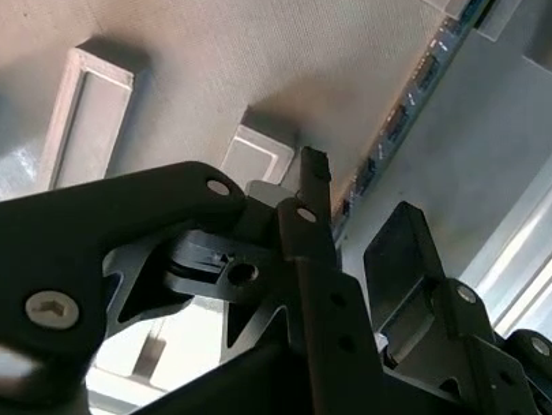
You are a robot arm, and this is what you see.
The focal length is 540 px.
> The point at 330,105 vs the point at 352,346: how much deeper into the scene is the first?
7.5 cm
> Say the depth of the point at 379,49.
15.0 cm
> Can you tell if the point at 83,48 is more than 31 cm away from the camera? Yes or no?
No
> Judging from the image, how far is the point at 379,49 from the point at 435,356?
8.6 cm
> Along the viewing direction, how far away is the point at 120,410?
23.3 cm
